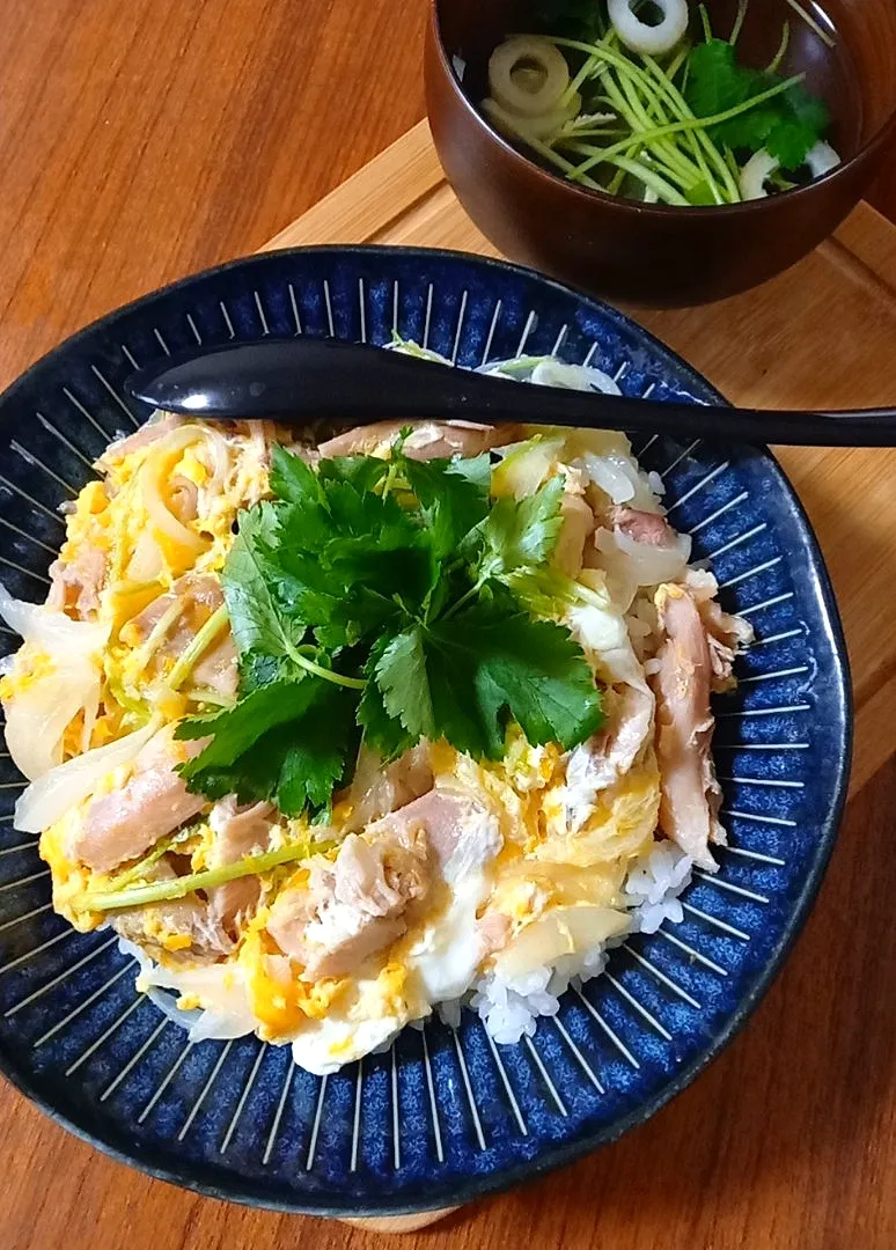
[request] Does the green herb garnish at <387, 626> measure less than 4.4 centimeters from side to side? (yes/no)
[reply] No.
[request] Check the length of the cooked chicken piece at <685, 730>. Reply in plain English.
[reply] The maximum extent of the cooked chicken piece at <685, 730> is roughly 6.9 centimeters.
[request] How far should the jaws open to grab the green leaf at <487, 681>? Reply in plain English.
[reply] From the image, the width of the green leaf at <487, 681> is estimated at 4.0 centimeters.
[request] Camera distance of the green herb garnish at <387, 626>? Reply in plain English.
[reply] Relative to the camera, the green herb garnish at <387, 626> sits at a depth of 40.1 centimeters.
